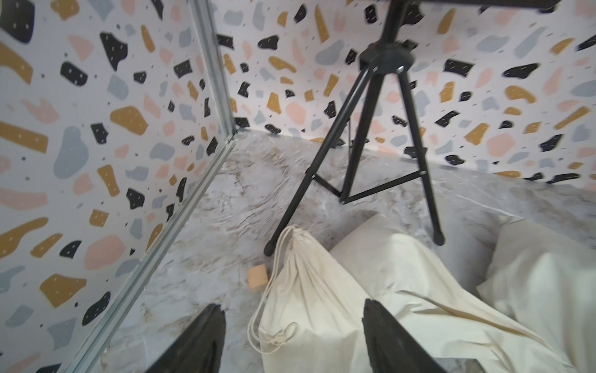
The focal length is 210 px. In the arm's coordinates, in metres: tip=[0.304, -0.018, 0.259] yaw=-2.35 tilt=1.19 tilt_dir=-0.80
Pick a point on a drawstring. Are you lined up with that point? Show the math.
Drawstring: pixel (284, 334)
Going straight down, the gripper lands at: (285, 359)
Offset right in the image ≈ -0.001 m
Offset up in the image ≈ 0.025 m
Image right, in the arm's axes = (cos(yaw), sin(yaw)) = (cos(-2.35), sin(-2.35)) = (-0.703, -0.711)
Image up, in the arm's axes = (-sin(yaw), cos(yaw)) = (0.711, -0.703)
Move = offset right × image right + offset up × image up = -0.001 × (-0.703, -0.711) + 0.025 × (0.711, -0.703) = (0.018, -0.017) m
Goal = tip + move = (0.304, -0.018) + (0.018, -0.017) = (0.322, -0.035) m
Distance to move = √(0.018² + (-0.017)²) = 0.025 m
Lined up (within 0.02 m)? 0.025 ≥ 0.02, so no
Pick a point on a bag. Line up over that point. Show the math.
Bag: pixel (311, 332)
Going straight down, the gripper lands at: (285, 359)
Offset right in the image ≈ 0.034 m
Offset up in the image ≈ 0.028 m
Image right, in the arm's axes = (cos(yaw), sin(yaw)) = (cos(-2.35), sin(-2.35)) = (-0.703, -0.711)
Image up, in the arm's axes = (-sin(yaw), cos(yaw)) = (0.711, -0.703)
Move = offset right × image right + offset up × image up = 0.034 × (-0.703, -0.711) + 0.028 × (0.711, -0.703) = (-0.004, -0.044) m
Goal = tip + move = (0.304, -0.018) + (-0.004, -0.044) = (0.300, -0.062) m
Distance to move = √((-0.004)² + (-0.044)²) = 0.044 m
Lined up already (within 0.02 m)? 0.044 ≥ 0.02, so no
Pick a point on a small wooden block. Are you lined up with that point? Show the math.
Small wooden block: pixel (257, 272)
Going straight down, the gripper lands at: (285, 359)
Offset right in the image ≈ -0.047 m
Offset up in the image ≈ 0.106 m
Image right, in the arm's axes = (cos(yaw), sin(yaw)) = (cos(-2.35), sin(-2.35)) = (-0.703, -0.711)
Image up, in the arm's axes = (-sin(yaw), cos(yaw)) = (0.711, -0.703)
Move = offset right × image right + offset up × image up = -0.047 × (-0.703, -0.711) + 0.106 × (0.711, -0.703) = (0.108, -0.041) m
Goal = tip + move = (0.304, -0.018) + (0.108, -0.041) = (0.412, -0.059) m
Distance to move = √(0.108² + (-0.041)²) = 0.116 m
Lined up (within 0.02 m)? 0.116 ≥ 0.02, so no
